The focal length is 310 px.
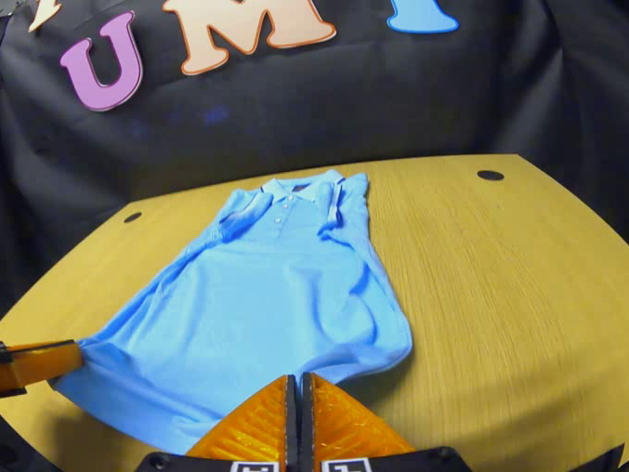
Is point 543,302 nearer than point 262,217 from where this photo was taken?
Yes

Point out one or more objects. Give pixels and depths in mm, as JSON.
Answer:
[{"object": "round-edged wooden table", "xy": [539, 301], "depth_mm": 239}, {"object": "light blue polo shirt", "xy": [268, 301], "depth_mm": 318}]

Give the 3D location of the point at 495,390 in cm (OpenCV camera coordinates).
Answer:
(15.1, 13.8, 17.5)

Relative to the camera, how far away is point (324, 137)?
647mm

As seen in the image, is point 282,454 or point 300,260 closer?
point 282,454

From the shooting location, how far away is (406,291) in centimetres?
29.9

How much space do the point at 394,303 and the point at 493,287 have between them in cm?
11.6

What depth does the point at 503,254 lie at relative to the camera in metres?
0.313

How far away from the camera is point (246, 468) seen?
0.057 m

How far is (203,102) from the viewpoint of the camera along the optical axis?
592mm

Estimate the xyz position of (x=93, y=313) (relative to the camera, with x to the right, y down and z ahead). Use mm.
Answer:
(-335, 129, 343)

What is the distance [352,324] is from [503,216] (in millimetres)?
300

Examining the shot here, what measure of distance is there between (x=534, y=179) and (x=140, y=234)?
0.829m

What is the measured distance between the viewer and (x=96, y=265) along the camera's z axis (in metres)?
0.480

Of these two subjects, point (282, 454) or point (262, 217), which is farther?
point (262, 217)

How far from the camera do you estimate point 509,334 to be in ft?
0.716

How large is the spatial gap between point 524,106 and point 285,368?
82.7cm

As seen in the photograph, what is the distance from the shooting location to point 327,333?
0.268 m
